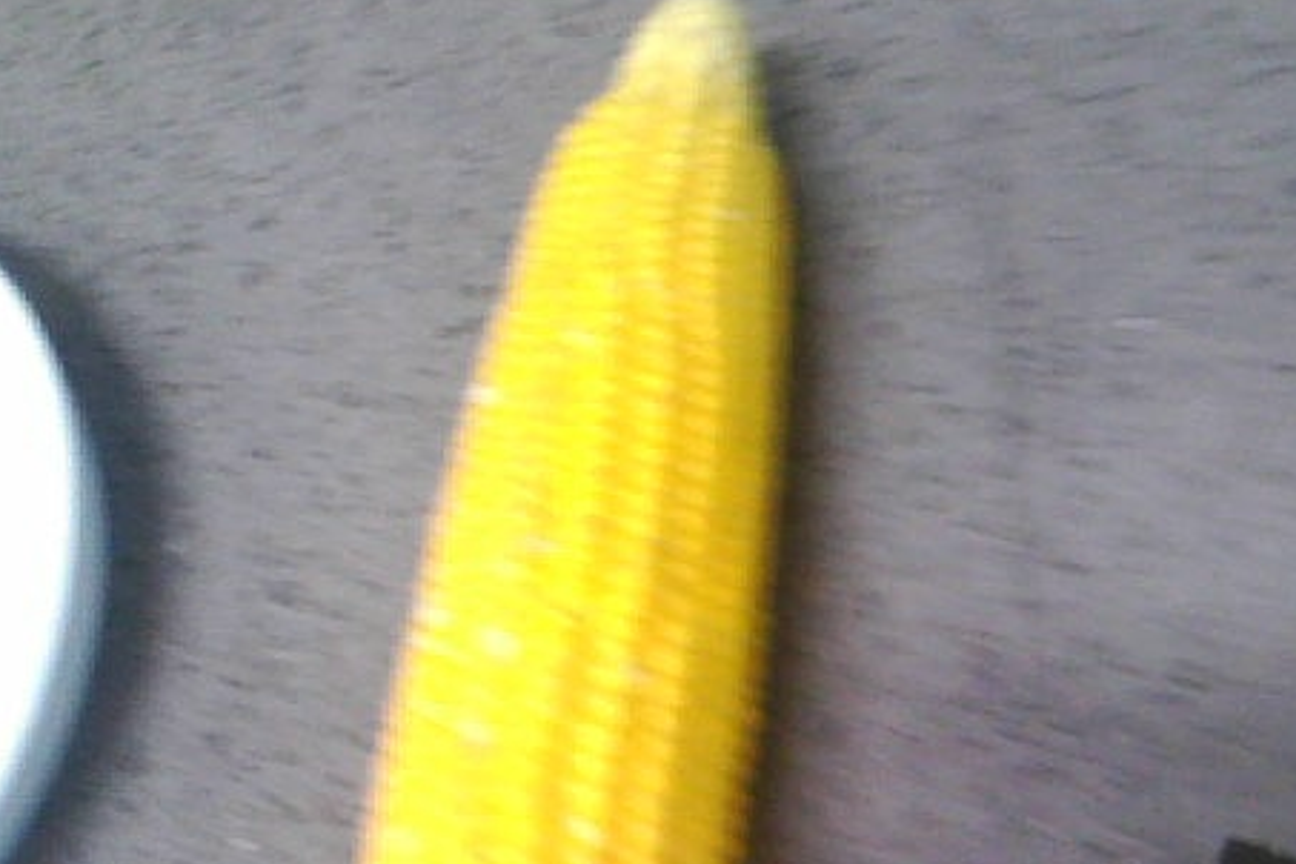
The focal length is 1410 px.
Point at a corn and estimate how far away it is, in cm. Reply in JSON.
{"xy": [562, 776], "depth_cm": 18.7}
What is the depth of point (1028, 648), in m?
0.225
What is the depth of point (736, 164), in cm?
23.1
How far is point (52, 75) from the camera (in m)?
0.313
